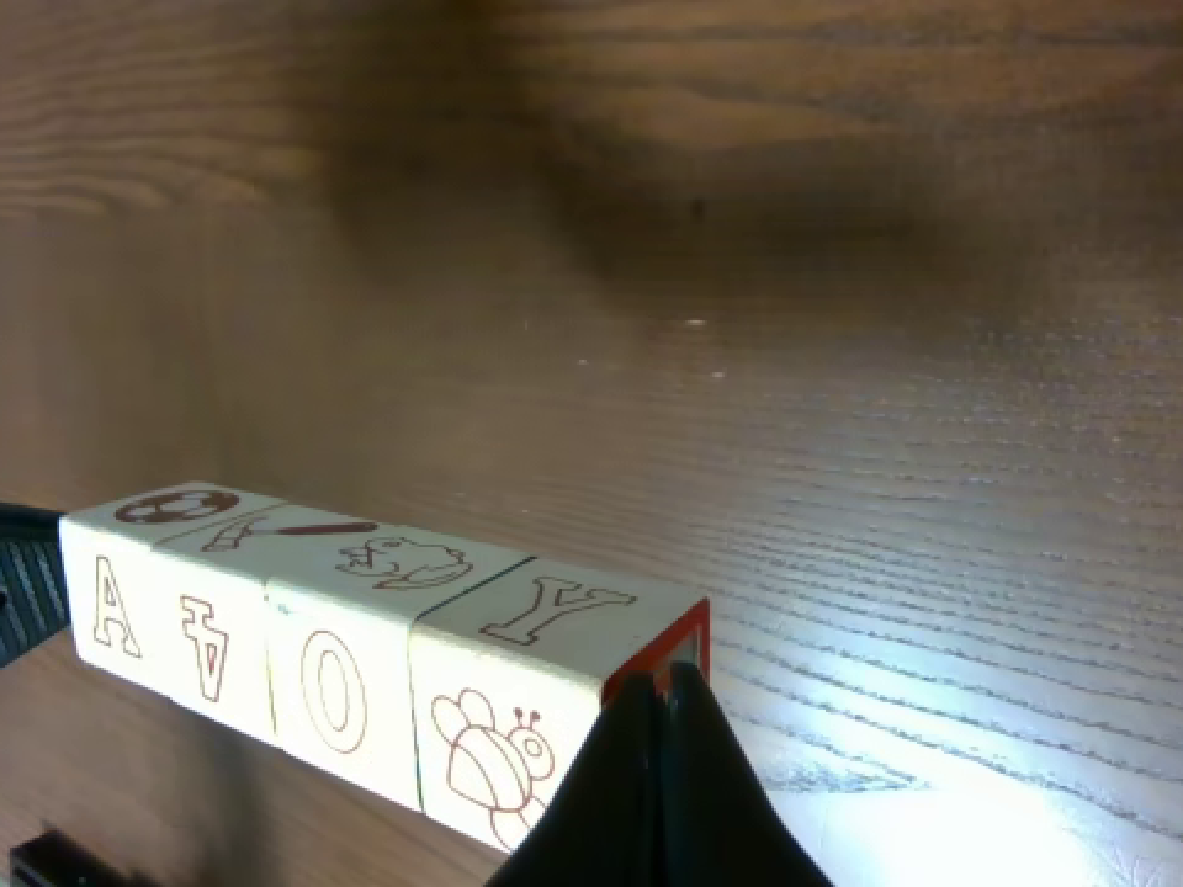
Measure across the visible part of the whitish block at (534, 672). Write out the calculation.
Real size ≈ 4.0 cm
Endpoints: (422, 776), (636, 579)
Size in the image = √((636 - 422)² + (776 - 579)²) = 291 px
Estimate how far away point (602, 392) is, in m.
0.26
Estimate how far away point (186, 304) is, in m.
0.38
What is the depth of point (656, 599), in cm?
11.4
